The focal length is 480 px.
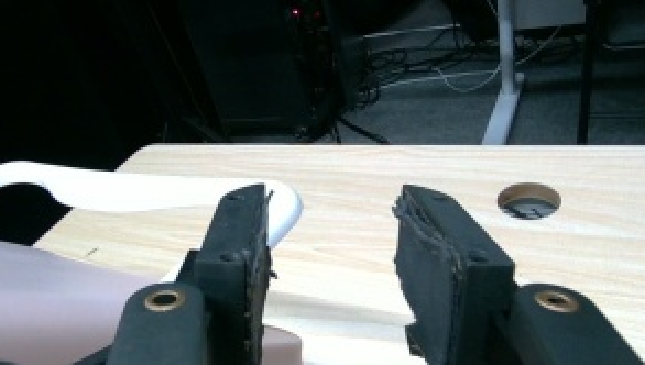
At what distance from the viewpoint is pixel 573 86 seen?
1.674 meters

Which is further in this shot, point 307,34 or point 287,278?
point 307,34

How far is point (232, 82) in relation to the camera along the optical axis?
171.9 centimetres

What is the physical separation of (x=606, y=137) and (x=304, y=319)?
4.491 feet

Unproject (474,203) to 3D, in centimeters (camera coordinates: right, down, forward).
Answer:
(13.5, 1.9, 43.8)

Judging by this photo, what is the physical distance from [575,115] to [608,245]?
1340 mm

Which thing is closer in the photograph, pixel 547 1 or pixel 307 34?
pixel 547 1

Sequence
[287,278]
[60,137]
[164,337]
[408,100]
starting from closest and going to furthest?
[164,337], [287,278], [60,137], [408,100]

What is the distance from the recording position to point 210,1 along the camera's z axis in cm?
155.1

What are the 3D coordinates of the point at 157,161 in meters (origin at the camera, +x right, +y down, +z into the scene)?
(-0.234, -0.030, 0.665)

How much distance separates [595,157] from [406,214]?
0.406 m

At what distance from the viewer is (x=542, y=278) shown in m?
0.356

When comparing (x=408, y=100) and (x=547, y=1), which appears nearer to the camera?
(x=547, y=1)

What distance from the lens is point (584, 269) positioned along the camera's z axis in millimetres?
354

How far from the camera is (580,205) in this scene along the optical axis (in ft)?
1.330

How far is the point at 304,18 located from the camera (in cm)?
168.5

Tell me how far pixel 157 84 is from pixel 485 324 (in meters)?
1.534

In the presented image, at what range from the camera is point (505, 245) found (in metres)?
0.390

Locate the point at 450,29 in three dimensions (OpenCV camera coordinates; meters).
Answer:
(0.558, -0.673, 2.155)

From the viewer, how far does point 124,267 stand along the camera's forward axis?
49.0 centimetres

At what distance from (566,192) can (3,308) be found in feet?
1.388

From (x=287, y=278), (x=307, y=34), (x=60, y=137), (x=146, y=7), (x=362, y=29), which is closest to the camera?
(x=287, y=278)

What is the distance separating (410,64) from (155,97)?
1144 millimetres
